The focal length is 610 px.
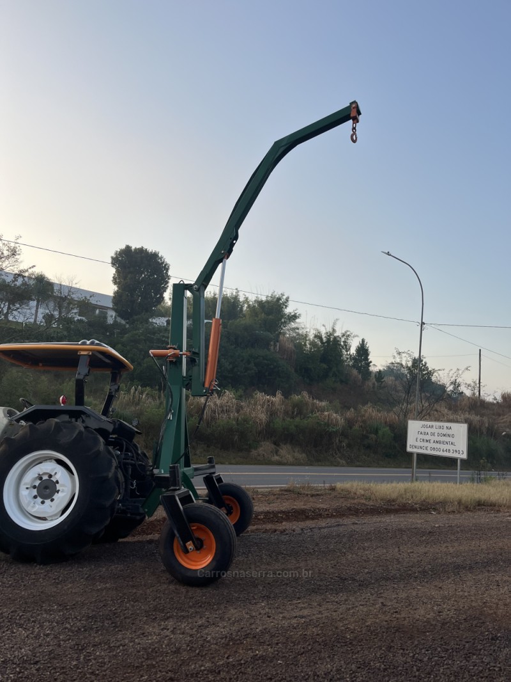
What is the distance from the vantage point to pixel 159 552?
5023 millimetres

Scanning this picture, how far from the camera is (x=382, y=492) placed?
11.8 m

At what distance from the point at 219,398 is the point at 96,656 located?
87.3ft

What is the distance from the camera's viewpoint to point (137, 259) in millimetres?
44781

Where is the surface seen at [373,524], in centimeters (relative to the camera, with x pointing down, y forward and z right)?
(238, 785, 153)

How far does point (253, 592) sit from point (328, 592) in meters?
0.60

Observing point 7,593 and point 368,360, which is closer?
point 7,593

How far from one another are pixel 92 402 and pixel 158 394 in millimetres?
10684

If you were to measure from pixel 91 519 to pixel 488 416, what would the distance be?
46771 mm

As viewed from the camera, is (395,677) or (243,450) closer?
(395,677)

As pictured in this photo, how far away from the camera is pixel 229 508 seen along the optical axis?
6844 millimetres

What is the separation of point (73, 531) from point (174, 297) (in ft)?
8.74

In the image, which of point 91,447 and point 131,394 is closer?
point 91,447

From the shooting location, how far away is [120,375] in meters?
7.07

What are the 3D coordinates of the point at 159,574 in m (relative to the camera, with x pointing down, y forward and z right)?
(1.97, 5.12, -0.81)

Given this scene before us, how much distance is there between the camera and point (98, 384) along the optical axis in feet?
77.2

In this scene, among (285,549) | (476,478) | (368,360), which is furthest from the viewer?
(368,360)

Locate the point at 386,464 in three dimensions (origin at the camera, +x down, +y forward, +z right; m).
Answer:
(6.58, 32.28, 6.99)

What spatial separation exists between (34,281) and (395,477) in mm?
23612

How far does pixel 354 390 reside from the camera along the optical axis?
182ft

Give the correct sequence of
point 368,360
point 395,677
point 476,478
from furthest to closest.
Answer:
point 368,360 > point 476,478 > point 395,677

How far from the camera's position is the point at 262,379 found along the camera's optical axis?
45844 millimetres

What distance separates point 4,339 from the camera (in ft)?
80.1
